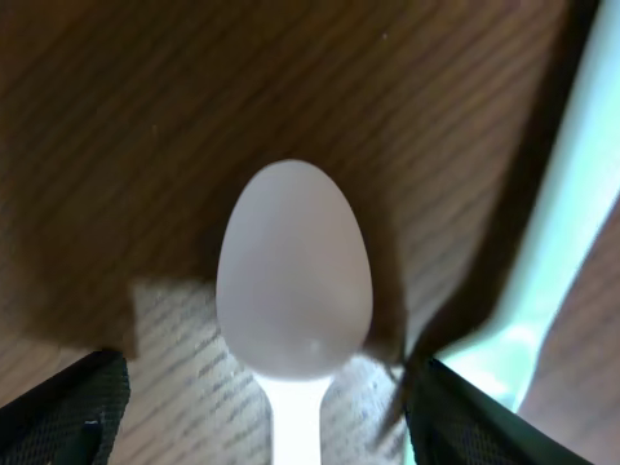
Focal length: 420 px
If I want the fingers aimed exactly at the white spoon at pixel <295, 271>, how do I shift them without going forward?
The move is 7 millimetres right and 25 millimetres up.

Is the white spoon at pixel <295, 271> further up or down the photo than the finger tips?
In the photo, the white spoon at pixel <295, 271> appears further up.

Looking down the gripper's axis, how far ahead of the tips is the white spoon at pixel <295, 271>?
Roughly 7 millimetres ahead of the tips.

